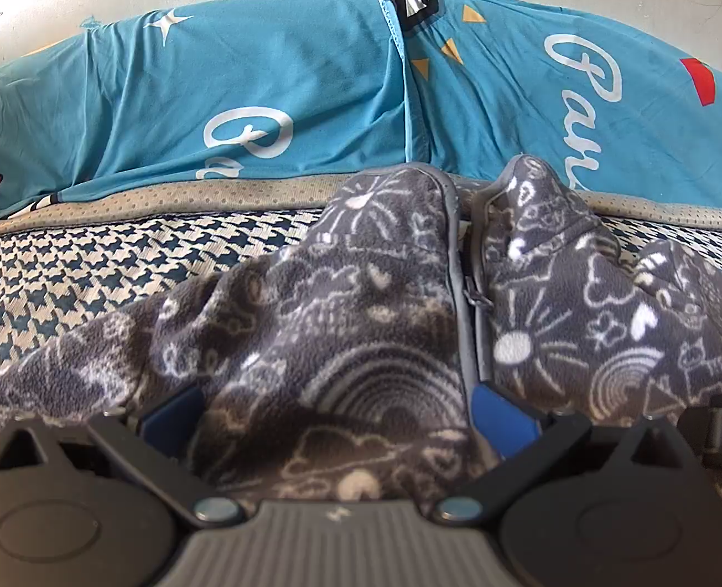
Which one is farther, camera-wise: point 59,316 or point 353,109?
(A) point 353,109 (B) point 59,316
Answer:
A
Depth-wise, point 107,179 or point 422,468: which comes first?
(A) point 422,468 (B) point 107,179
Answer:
A
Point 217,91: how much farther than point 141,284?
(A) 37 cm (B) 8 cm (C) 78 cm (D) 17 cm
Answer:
B
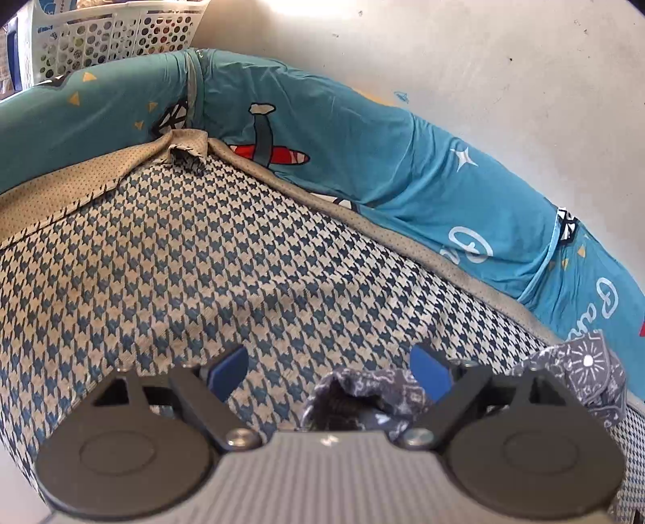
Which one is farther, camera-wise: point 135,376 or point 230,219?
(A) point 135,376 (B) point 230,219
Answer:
B
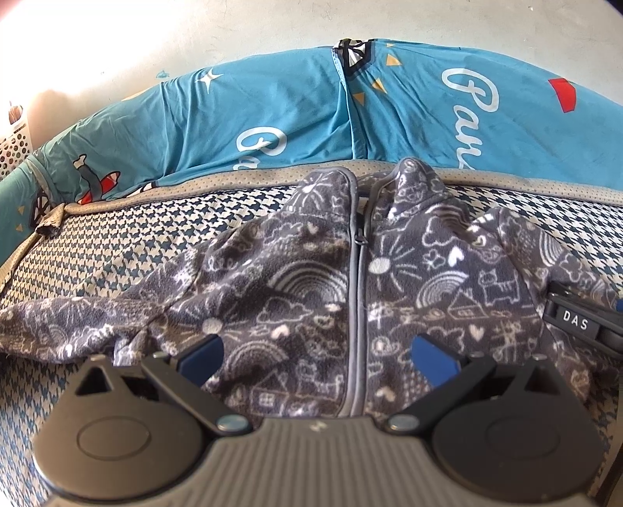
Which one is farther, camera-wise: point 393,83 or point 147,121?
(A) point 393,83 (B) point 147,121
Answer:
B
